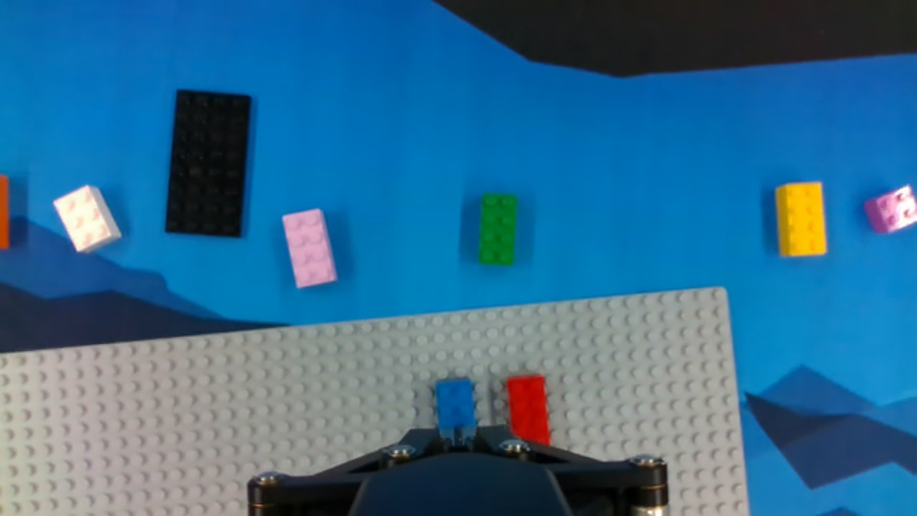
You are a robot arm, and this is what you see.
**The yellow brick at x=800, y=205 would vanish from the frame earliest under a pan in which direction, right or left?**
left

**If a cover slid in from the right edge of the image, would the yellow brick at x=800, y=205 be hidden after or before the blue brick at x=453, y=389?**
before

